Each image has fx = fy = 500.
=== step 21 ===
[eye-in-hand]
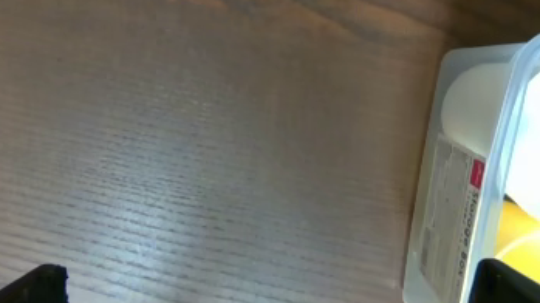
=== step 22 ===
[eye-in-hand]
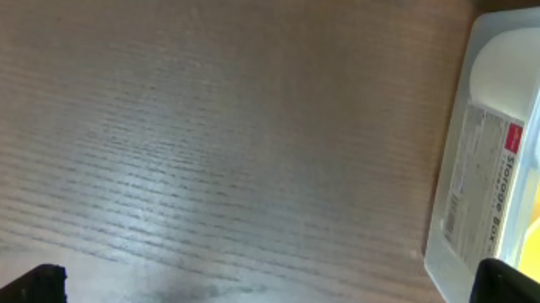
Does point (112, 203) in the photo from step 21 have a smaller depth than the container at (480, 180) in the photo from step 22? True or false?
False.
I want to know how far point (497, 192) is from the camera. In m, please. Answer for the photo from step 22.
About 0.229 metres.
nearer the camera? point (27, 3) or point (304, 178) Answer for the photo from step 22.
Point (27, 3).
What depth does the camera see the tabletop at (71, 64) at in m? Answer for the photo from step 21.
About 0.271 metres.
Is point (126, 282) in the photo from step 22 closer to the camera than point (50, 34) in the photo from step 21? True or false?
False.
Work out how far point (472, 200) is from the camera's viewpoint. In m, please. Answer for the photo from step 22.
About 0.256 metres.
